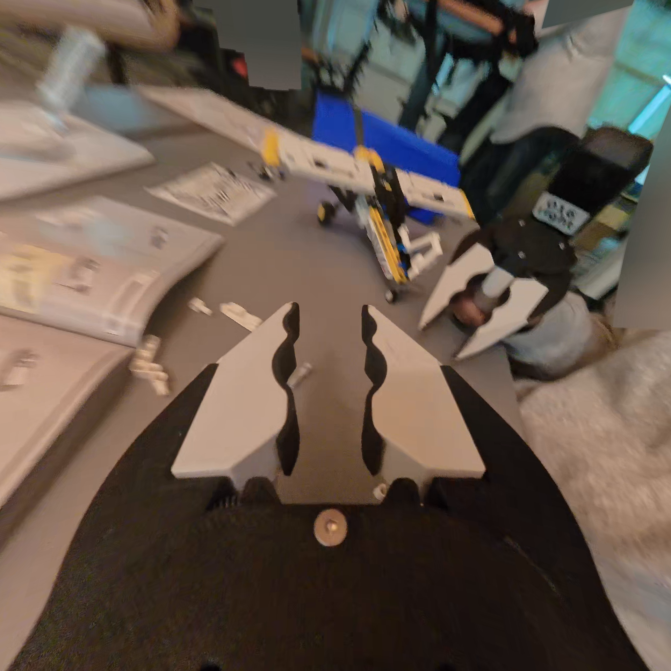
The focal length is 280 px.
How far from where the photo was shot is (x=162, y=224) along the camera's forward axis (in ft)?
0.951

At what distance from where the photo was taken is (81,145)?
0.341 m

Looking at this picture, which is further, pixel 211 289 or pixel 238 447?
pixel 211 289

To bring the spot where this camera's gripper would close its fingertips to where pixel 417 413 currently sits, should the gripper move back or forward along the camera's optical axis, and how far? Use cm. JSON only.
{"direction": "back", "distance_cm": 7.6}

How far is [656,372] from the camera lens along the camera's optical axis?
0.235 metres

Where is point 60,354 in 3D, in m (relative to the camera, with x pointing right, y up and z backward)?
(-0.154, -0.010, -0.158)

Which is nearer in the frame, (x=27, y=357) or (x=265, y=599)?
(x=265, y=599)

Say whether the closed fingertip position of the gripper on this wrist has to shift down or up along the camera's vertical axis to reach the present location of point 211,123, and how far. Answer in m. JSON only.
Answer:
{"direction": "up", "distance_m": 0.397}

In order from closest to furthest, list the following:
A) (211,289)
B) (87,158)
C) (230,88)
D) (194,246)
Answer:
1. (211,289)
2. (194,246)
3. (87,158)
4. (230,88)

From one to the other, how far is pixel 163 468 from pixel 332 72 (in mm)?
5042

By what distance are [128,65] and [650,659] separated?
456.2cm

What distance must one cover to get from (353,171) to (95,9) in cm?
25.5

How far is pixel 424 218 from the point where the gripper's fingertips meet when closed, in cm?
48.2

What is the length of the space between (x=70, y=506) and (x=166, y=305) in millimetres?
143

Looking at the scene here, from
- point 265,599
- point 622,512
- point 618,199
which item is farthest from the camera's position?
point 618,199

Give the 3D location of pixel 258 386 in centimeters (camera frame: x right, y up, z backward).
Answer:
(-2.3, -1.5, -8.5)

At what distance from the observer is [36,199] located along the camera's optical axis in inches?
10.32

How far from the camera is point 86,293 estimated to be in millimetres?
181

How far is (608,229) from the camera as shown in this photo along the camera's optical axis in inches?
142.05

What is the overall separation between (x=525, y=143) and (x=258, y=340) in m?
2.196

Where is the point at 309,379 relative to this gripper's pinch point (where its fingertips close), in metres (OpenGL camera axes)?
(-0.021, -0.049, -0.073)

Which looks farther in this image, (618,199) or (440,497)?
(618,199)

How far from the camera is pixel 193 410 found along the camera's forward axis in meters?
0.077

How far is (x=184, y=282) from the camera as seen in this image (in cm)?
25.3

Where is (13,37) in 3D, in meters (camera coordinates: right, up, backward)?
(-2.864, 2.653, -2.504)

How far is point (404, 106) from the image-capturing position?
148.9 cm

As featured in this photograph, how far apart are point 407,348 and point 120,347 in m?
0.184
